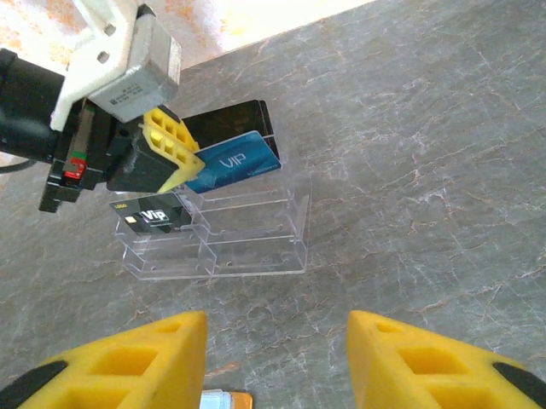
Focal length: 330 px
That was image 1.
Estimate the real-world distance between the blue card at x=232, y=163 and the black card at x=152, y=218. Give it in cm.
approx. 12.6 cm
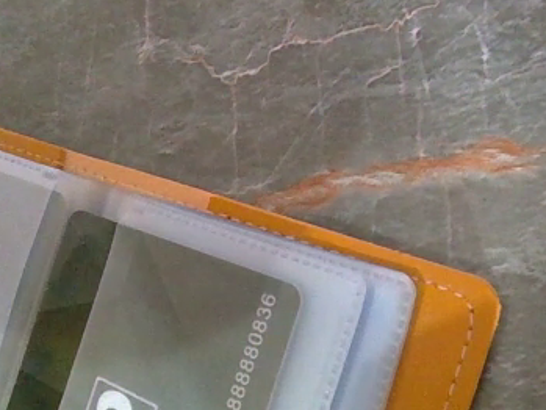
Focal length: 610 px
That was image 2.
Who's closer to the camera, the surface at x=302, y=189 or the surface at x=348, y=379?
the surface at x=348, y=379
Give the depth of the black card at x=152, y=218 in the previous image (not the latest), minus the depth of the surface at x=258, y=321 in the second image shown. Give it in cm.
24.5 cm
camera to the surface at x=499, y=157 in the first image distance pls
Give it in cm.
approx. 29.0 cm
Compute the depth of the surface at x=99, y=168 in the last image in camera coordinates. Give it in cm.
approx. 14.1 cm
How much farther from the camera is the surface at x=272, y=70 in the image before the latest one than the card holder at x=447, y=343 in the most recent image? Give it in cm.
41.8 cm
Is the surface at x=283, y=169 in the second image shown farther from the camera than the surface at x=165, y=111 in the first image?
no
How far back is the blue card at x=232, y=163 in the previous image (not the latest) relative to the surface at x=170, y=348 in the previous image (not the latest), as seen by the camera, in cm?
approx. 20.6 cm
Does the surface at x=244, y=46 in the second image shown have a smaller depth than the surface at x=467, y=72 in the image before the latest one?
yes
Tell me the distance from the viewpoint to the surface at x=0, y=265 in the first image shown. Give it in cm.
approx. 50.1 cm
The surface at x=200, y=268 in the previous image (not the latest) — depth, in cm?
approx. 34.7 cm
